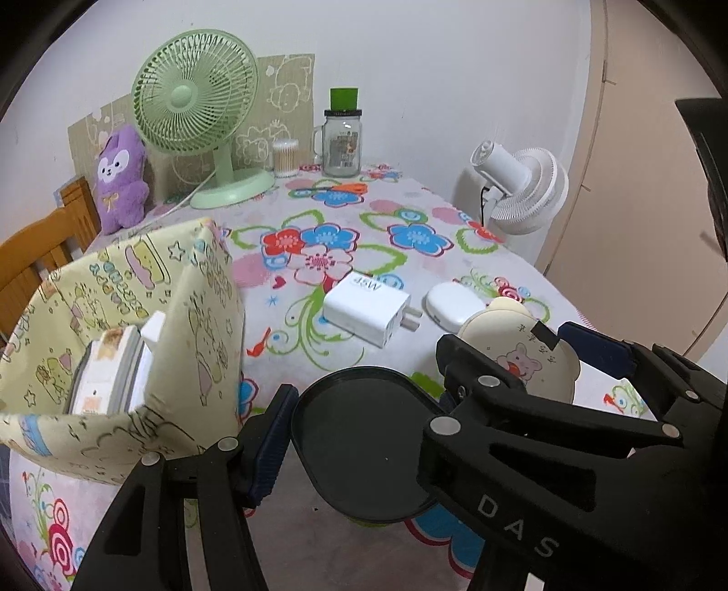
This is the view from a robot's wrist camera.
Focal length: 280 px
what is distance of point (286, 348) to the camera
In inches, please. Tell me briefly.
Point (286, 348) sits about 8.3 inches away.
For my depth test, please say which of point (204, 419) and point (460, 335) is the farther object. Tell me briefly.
Point (460, 335) is the more distant one.
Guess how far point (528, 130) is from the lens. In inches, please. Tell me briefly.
Its depth is about 27.1 inches.
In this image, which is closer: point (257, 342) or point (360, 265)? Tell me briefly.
Point (257, 342) is nearer the lens.
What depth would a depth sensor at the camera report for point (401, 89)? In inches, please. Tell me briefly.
Close to 20.1 inches.
